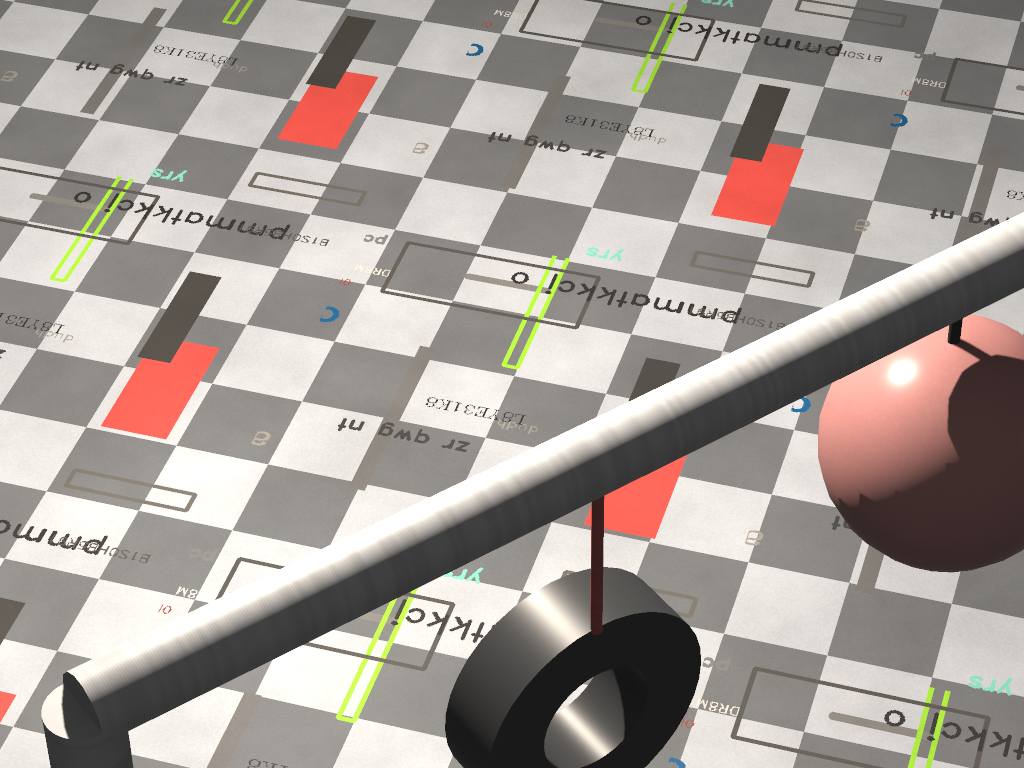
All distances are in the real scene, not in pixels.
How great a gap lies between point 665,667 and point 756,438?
0.951 ft

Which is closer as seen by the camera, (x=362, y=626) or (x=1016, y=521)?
(x=1016, y=521)

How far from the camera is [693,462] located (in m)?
0.99

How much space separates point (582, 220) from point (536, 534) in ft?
0.57

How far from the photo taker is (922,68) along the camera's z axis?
3.837 ft

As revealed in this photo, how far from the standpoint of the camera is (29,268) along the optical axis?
1.08 m

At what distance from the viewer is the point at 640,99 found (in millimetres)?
1156

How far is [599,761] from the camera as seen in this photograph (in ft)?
2.39

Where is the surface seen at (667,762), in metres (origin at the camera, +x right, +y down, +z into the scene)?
(0.048, 0.118, 0.891)

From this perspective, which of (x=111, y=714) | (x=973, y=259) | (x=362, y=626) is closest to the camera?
(x=111, y=714)

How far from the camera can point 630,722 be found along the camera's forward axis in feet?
2.39

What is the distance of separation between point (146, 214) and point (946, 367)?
18.42 inches

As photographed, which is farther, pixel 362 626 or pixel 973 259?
pixel 362 626

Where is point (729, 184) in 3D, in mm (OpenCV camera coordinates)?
(84, -77, 1113)

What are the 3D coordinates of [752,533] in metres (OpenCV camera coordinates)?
(0.081, 0.050, 0.967)

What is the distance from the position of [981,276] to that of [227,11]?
576 mm

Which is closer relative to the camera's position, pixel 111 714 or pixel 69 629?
pixel 111 714

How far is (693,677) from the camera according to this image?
0.73 m

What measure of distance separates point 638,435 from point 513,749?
9.7 cm

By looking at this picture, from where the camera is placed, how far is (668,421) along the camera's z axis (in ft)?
2.15

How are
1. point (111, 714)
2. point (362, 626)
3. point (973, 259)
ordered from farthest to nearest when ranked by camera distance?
point (362, 626) → point (973, 259) → point (111, 714)

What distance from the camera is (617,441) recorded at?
65.1 cm
